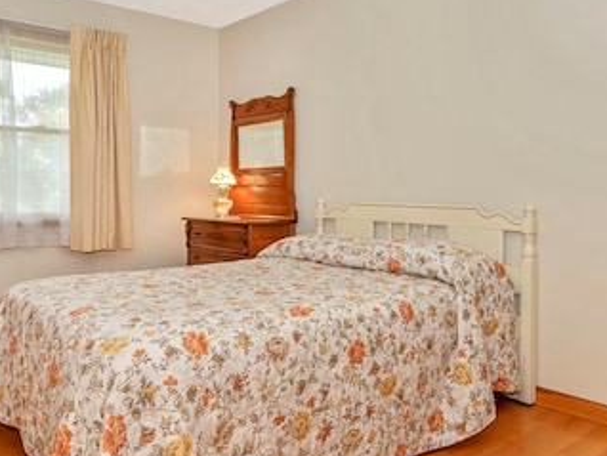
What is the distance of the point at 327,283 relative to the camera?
2330mm

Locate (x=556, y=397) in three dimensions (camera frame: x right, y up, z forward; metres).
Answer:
(1.12, -0.74, 2.56)

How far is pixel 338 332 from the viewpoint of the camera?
1.91 m

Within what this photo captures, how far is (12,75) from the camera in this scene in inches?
138

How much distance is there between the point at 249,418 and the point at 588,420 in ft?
5.13

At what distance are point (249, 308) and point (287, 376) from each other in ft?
0.85

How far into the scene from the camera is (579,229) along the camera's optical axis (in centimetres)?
241

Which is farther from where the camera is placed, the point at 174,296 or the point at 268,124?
the point at 268,124

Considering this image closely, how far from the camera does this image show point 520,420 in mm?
2469

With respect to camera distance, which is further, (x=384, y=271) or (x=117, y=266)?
(x=117, y=266)

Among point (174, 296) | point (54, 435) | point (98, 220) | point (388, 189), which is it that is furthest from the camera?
point (98, 220)

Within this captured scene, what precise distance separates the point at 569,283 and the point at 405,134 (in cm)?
114

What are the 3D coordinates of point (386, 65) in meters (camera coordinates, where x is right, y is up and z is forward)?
(0.48, 0.93, 3.14)

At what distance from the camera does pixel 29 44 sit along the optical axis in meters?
3.56

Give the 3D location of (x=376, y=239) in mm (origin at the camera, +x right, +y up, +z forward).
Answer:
(384, -49, 2957)

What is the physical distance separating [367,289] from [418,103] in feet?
4.09

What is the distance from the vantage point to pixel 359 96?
3.32 m

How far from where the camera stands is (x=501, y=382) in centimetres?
251

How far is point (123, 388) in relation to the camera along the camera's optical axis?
4.82ft

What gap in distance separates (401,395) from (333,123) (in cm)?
191

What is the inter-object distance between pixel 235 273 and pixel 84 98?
76.8 inches

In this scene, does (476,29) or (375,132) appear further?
(375,132)

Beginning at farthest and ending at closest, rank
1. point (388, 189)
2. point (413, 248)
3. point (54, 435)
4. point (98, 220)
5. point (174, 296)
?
point (98, 220) > point (388, 189) > point (413, 248) > point (174, 296) > point (54, 435)
